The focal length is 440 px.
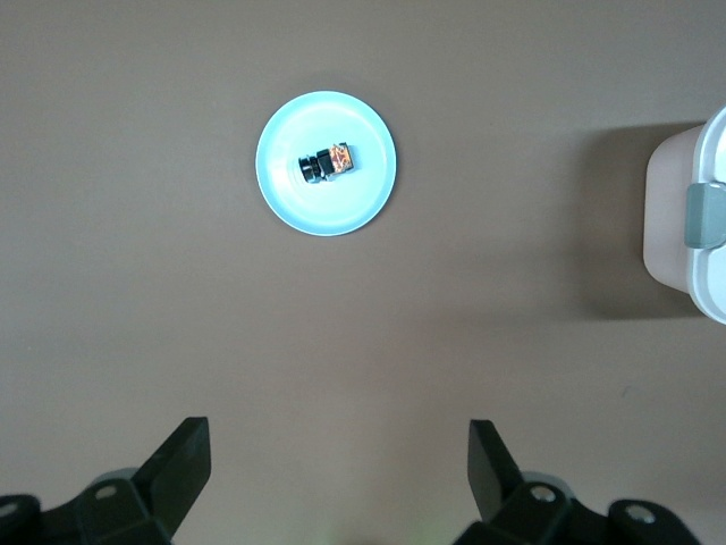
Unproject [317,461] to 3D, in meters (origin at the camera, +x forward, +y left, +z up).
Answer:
(0.665, 0.075, -0.279)

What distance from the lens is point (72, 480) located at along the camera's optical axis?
68.9 centimetres

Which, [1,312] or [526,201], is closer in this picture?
[526,201]

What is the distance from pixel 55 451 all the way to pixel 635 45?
101.1 centimetres

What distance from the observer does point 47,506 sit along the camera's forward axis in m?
0.698

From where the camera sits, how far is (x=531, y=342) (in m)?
0.620

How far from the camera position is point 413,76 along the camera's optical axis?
57.1 centimetres

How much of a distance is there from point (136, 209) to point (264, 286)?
0.210 metres

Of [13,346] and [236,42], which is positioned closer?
[236,42]

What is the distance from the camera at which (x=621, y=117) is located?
0.566 metres

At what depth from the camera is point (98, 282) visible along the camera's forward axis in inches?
24.97

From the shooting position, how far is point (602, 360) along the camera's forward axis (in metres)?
0.619

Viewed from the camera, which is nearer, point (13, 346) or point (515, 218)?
point (515, 218)

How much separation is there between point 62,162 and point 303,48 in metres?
0.371

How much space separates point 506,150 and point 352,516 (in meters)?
0.584

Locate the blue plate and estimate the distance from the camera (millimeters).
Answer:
[285,182], 592 millimeters

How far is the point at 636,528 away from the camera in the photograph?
0.300 ft

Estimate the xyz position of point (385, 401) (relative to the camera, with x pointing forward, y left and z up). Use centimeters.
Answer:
(64.4, -2.7, -18.1)
